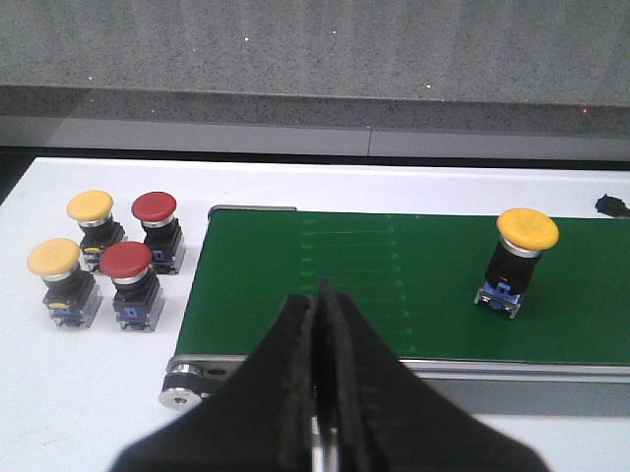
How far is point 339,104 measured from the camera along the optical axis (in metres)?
0.55

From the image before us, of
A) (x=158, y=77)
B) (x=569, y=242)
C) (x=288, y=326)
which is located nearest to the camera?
(x=288, y=326)

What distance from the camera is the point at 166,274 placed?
47.0cm

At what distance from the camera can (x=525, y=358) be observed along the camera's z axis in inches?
13.00

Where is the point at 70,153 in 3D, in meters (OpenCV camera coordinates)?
(-0.308, -0.076, 0.611)

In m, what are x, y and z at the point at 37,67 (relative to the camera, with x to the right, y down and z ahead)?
(-0.326, -0.173, 0.572)

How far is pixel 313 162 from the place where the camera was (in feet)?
2.03

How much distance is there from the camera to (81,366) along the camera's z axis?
393 mm

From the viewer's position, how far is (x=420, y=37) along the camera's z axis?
2.204 feet

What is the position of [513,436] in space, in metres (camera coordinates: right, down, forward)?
(0.142, 0.160, 0.351)

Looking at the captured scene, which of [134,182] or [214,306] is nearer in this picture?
[214,306]

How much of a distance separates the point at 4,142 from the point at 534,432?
0.65 m

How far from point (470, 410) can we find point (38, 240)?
437 mm

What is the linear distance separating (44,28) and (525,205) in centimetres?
66.1

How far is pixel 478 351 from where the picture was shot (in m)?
0.33

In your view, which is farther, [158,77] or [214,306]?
[158,77]

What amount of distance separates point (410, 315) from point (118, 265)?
22.7 cm

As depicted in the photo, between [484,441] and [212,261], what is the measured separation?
34.6 centimetres

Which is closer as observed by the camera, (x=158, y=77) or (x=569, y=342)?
(x=569, y=342)

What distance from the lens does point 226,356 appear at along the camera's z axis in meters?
0.33

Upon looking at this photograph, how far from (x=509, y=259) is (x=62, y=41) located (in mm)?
603

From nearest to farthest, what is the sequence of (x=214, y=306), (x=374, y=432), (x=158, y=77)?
(x=374, y=432) < (x=214, y=306) < (x=158, y=77)

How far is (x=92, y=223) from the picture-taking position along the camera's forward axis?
1.406 ft
